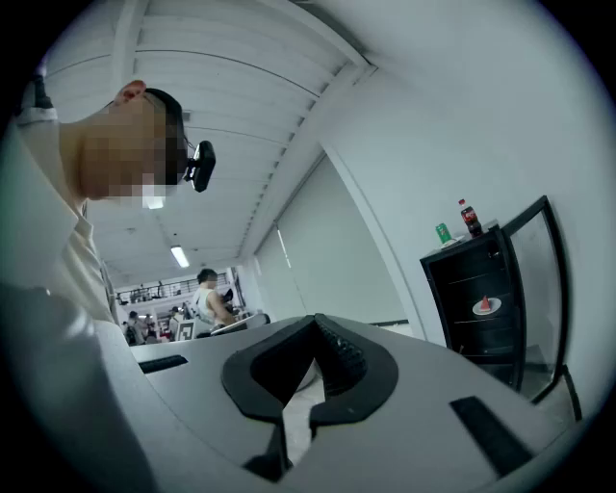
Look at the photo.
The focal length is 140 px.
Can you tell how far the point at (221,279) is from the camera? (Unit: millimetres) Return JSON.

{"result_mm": 4405}

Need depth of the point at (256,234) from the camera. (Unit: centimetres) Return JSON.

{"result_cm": 300.7}

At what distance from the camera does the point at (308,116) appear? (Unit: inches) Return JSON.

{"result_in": 54.2}

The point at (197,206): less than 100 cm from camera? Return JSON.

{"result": false}

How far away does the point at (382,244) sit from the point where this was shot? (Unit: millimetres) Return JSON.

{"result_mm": 1084}

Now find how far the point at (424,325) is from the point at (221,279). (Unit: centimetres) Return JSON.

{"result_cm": 537.7}

